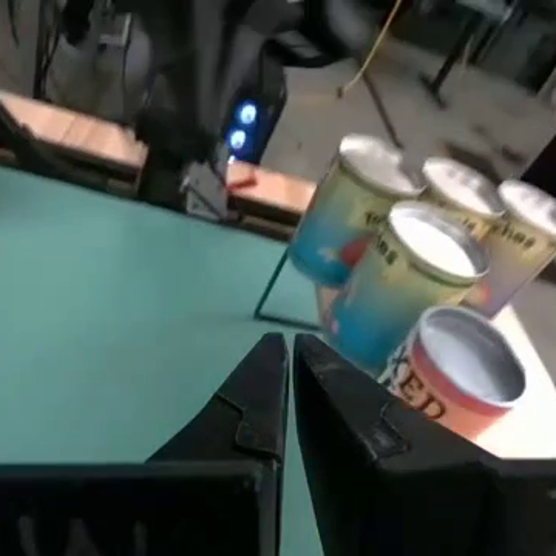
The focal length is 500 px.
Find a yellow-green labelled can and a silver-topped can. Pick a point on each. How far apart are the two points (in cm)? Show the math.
Yellow-green labelled can: at (462, 192), depth ≈ 36.0 cm
Silver-topped can: at (538, 229), depth ≈ 36.5 cm
Gap across the image ≈ 6.4 cm
Depth gap = 36.5 − 36.0 = 0.5 cm
Straight-line distance = √(gap across the image² + depth gap²) = √(6.4² + 0.5²) = 6.4 cm
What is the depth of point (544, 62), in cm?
448.5
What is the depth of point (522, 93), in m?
4.926
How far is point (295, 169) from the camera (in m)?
2.510
